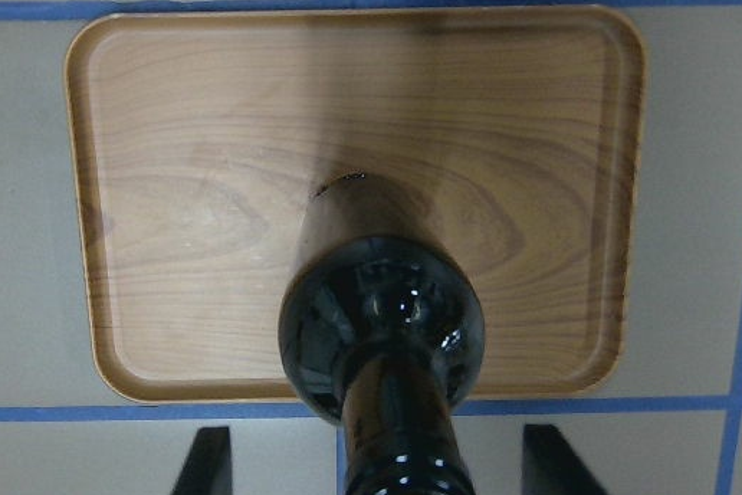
(1) Are the gripper and the bottle at 381,337 aligned to within 3cm?
Solution: Yes
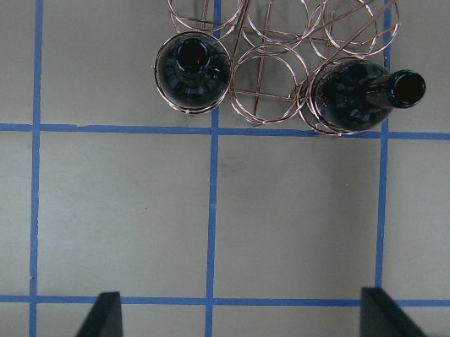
(2) Are the gripper and the bottle at 193,60 aligned to within 5cm?
Solution: No
